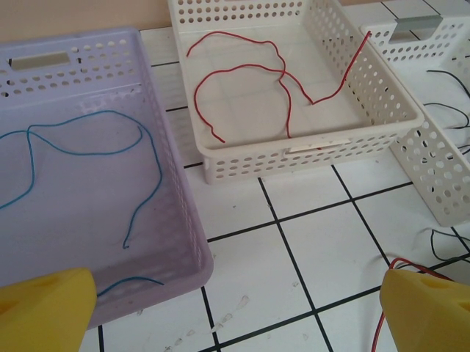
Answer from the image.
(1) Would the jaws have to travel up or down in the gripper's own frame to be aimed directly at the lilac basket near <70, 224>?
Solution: down
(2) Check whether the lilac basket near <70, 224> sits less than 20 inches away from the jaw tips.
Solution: yes
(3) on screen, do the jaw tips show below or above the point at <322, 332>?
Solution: above
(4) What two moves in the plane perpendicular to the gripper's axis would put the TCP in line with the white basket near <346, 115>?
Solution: right by 6.4 inches; down by 1.3 inches
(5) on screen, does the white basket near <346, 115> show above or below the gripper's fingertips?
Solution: above
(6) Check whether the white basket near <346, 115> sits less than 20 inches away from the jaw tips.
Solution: yes
